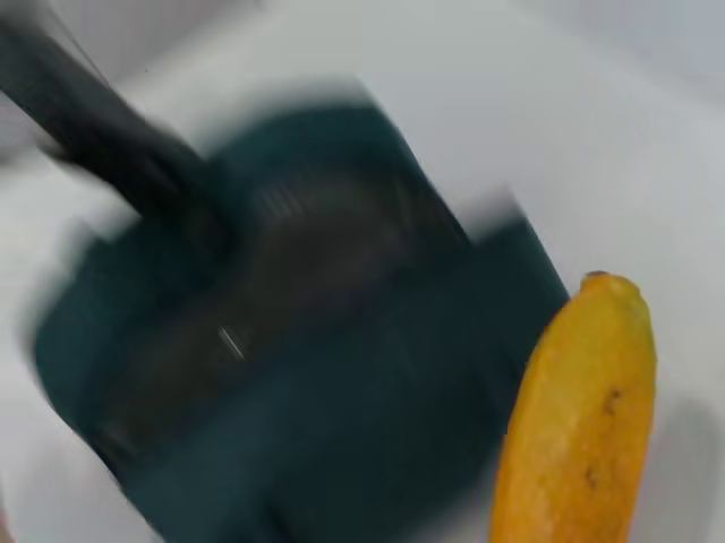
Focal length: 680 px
Query: I want to know how far the point at [463, 128] is from the point at [2, 232]. Answer in inches.
Result: 19.8
Query: Between the point at [188, 123] and the point at [463, 128], which is further from where the shot was taken?
Result: point at [188, 123]
Query: Which is nearer to us in this shot, the point at [641, 206] or the point at [2, 232]?
Result: point at [641, 206]
Query: Out of the point at [443, 19] and the point at [589, 180], which one is the farther away?
Result: point at [443, 19]
Query: How far back from the lens is the point at [346, 70] in inches?
Result: 28.0
Query: How long would a straight line from the point at [188, 123] to the point at [443, 19] be in inches?
Result: 11.4
Query: What's the spatial distance between the point at [346, 70] and the point at [641, 206] in inches?
Result: 13.8
